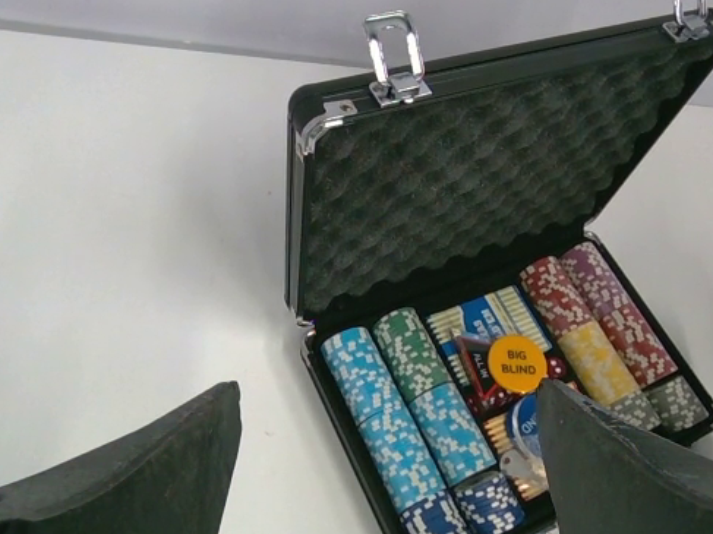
> Check whether the case @ x=387, y=413 sits less than 0.2 metres away from the jaw tips. Answer yes or no.
no
